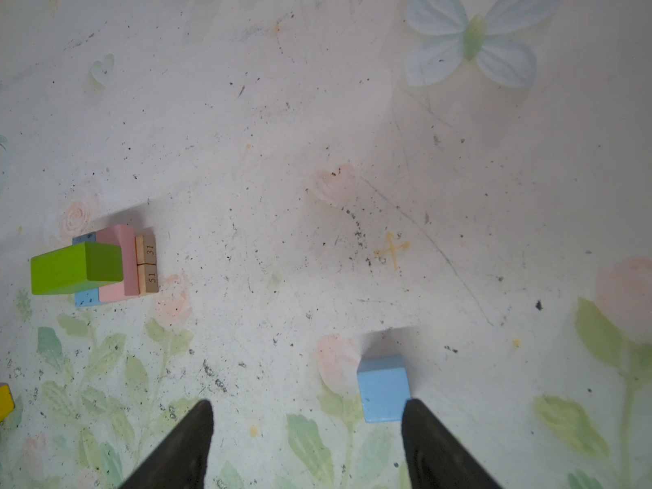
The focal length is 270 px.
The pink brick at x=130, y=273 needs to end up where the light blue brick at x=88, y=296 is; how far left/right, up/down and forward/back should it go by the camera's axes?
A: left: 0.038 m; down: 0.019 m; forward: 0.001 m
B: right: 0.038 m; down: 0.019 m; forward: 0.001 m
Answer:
A
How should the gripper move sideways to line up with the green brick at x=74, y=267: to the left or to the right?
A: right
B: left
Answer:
B
